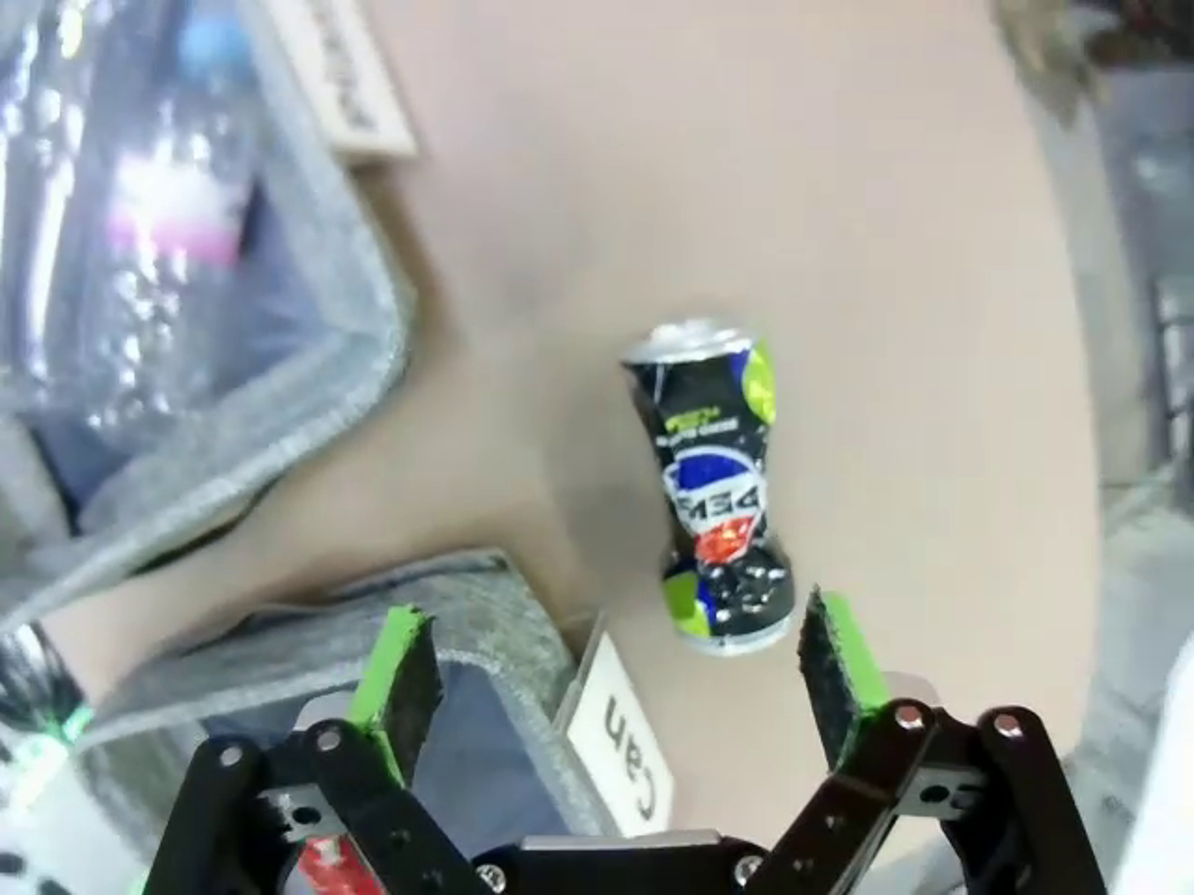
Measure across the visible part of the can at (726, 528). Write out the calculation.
True span ≈ 14.0 cm
Edges: (689, 322), (749, 652)
Span in pixels = sqrt((749 - 689)^2 + (652 - 322)^2) = 335 px
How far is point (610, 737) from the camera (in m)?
0.28
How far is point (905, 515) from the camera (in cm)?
32.5
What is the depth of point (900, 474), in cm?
31.8
